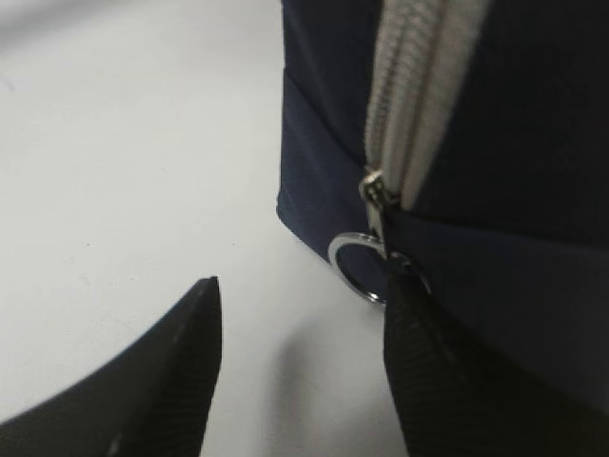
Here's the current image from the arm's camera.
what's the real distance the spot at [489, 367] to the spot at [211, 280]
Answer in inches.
2.6 inches
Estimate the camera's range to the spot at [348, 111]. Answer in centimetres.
9.2 centimetres
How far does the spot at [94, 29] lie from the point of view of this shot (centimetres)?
33.8 centimetres
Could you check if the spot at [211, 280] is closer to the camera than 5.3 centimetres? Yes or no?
no
